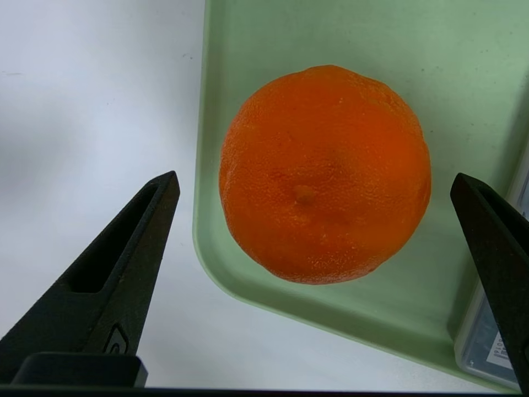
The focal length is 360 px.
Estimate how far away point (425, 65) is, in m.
0.14
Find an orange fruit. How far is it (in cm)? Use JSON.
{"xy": [325, 175], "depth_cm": 9.4}
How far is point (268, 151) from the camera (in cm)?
9.9
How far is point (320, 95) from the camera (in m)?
0.10
